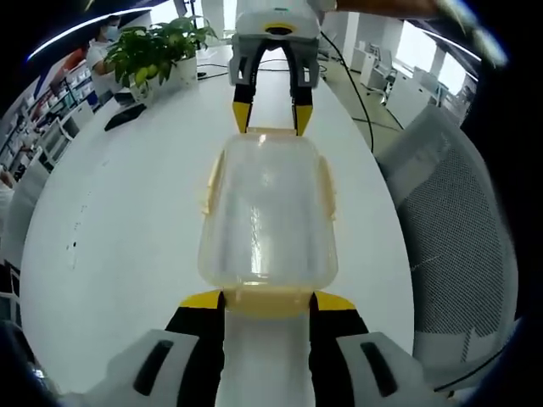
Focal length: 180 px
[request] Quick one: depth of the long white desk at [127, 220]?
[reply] Around 220 millimeters.
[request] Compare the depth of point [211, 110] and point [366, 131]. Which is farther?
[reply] Point [366, 131].
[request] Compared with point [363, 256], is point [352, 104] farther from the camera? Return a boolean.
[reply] True
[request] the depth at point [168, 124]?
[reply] Around 349 millimeters.
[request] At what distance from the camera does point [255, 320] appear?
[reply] Around 166 millimeters.
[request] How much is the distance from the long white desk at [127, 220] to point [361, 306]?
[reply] Around 352 millimeters.
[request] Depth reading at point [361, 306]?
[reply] Around 172 millimeters.
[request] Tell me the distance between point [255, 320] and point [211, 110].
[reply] Around 430 millimeters.
